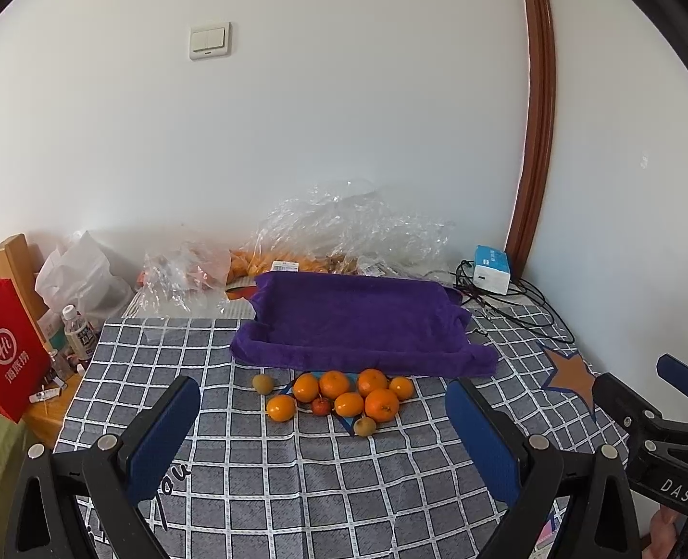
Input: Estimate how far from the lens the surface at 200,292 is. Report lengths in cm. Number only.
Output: 47.3
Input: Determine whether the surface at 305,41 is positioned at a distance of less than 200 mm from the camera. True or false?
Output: False.
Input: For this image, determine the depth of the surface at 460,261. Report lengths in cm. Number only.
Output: 76.4
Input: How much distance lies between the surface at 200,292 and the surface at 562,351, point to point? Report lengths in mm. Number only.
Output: 687
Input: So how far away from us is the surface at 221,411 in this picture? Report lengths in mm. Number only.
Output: 310
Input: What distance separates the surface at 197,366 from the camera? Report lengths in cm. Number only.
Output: 37.0
